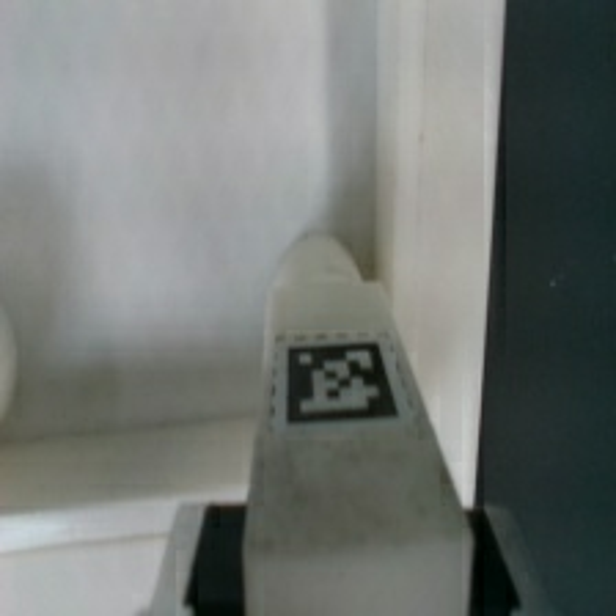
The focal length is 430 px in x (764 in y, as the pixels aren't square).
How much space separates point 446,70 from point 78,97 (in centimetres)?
10.4

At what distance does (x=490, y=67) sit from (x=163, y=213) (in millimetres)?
97

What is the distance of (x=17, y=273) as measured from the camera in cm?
13.5

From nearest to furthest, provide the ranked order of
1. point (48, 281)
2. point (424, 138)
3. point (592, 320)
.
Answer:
point (424, 138), point (48, 281), point (592, 320)

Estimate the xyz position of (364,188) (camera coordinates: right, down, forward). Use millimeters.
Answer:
(17, -21, 140)

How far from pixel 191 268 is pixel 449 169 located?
0.264 ft

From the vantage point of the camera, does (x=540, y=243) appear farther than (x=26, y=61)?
Yes

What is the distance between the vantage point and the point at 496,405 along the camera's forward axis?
0.533 ft

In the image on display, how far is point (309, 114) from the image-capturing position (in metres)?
0.135

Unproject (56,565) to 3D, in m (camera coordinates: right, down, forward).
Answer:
(-0.077, 0.044, 0.131)

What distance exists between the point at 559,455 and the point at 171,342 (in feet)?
0.482

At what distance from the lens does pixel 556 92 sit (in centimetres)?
14.4

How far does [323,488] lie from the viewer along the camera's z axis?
0.211 ft

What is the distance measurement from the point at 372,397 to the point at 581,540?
0.487 ft

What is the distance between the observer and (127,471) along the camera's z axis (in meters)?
0.137

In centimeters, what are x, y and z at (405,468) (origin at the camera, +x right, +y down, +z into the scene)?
(1.4, 1.4, 6.6)

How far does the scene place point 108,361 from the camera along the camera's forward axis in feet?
0.468

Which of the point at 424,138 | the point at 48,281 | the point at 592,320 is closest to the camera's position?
the point at 424,138

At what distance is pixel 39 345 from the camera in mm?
140

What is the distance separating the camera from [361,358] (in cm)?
8.5

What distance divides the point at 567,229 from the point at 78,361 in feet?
0.551

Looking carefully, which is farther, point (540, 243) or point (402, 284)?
point (540, 243)

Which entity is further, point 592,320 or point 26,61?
point 592,320
